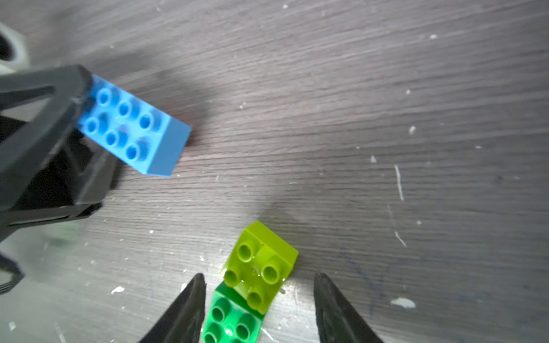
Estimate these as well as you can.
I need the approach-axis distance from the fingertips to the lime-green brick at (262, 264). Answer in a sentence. Looking down the gripper's axis, the fingertips are behind the lime-green brick at (262, 264) by 0.6 centimetres.
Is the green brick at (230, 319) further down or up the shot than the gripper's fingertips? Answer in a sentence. The green brick at (230, 319) is further down in the shot.
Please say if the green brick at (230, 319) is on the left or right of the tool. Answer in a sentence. For alignment with the green brick at (230, 319), the direction of travel is left.
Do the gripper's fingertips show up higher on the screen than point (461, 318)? Yes.
